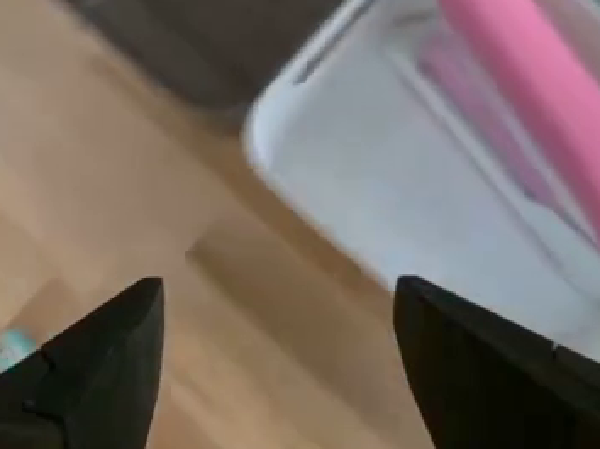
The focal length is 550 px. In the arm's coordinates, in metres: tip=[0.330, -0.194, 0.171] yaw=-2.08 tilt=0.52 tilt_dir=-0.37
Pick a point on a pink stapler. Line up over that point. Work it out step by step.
Pink stapler: at (555, 110)
Where the gripper would land: (283, 294)
Gap right in the picture ~ 0.106 m
Gap up in the picture ~ 0.072 m
Picture right, in the arm's axes = (cos(yaw), sin(yaw)) = (cos(-2.08), sin(-2.08)) = (-0.487, -0.873)
Picture up, in the arm's axes = (-sin(yaw), cos(yaw)) = (0.873, -0.487)
Move = gap right * picture right + gap up * picture up = 0.106 * (-0.487, -0.873) + 0.072 * (0.873, -0.487) = (0.011, -0.128) m
Goal = tip + move = (0.330, -0.194) + (0.011, -0.128) = (0.341, -0.322) m
Length of the move = sqrt(0.011**2 + (-0.128)**2) = 0.128 m
Lined up already (within 0.02 m)? 0.128 >= 0.02, so no
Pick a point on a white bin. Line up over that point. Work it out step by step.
White bin: at (497, 222)
Where the gripper would land: (283, 294)
Gap right in the picture ~ 0.106 m
Gap up in the picture ~ 0.035 m
Picture right, in the arm's axes = (cos(yaw), sin(yaw)) = (cos(-2.08), sin(-2.08)) = (-0.487, -0.873)
Picture up, in the arm's axes = (-sin(yaw), cos(yaw)) = (0.873, -0.487)
Move = gap right * picture right + gap up * picture up = 0.106 * (-0.487, -0.873) + 0.035 * (0.873, -0.487) = (-0.021, -0.110) m
Goal = tip + move = (0.330, -0.194) + (-0.021, -0.110) = (0.309, -0.304) m
Length of the move = sqrt((-0.021)**2 + (-0.110)**2) = 0.112 m
Lined up already (within 0.02 m)? 0.112 >= 0.02, so no
